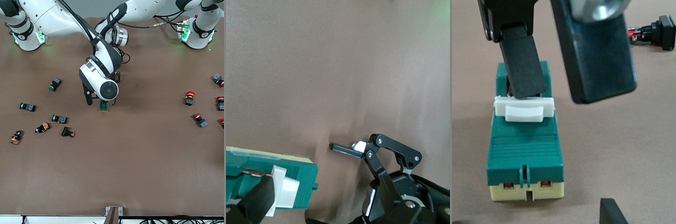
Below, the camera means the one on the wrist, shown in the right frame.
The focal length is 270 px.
jaws-to-load switch @ [525, 145] translation - 0.003 m right, 0.044 m up and 0.002 m back
